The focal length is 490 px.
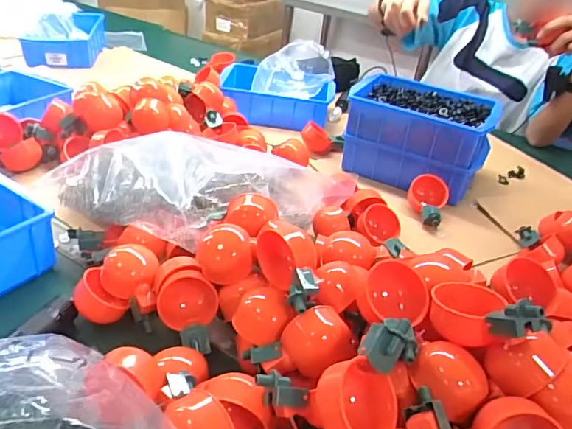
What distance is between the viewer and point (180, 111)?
34.99 inches

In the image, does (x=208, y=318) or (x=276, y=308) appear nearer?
(x=276, y=308)

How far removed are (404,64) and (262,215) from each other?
173.2 cm

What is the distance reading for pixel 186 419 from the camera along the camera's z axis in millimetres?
383

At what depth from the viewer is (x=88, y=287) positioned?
539 millimetres

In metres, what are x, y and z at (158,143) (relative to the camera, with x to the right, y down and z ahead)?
(-0.183, -0.102, 0.709)

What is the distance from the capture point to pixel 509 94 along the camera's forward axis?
4.014ft

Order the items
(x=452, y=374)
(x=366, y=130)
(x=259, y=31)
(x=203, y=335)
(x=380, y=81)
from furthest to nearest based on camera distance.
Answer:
(x=259, y=31) > (x=380, y=81) > (x=366, y=130) > (x=203, y=335) > (x=452, y=374)

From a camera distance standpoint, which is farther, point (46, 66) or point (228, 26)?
point (228, 26)

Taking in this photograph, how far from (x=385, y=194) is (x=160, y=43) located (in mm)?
1554

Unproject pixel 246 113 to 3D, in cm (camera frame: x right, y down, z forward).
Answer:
(-8.4, -21.5, 105.4)

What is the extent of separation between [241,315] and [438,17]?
1008mm

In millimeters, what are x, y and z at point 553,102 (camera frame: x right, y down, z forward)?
(557, -234, 1027)

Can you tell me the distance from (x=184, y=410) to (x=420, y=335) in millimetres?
214

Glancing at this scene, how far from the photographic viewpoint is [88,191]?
0.649 meters

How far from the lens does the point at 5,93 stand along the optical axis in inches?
38.99

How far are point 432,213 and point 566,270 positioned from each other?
8.10 inches

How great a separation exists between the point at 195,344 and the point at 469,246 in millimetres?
467

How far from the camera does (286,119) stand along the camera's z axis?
3.457 feet

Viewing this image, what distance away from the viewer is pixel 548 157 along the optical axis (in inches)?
41.16

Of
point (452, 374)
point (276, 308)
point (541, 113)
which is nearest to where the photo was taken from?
point (452, 374)

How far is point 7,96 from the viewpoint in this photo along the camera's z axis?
3.267 ft

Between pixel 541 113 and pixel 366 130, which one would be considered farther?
pixel 541 113
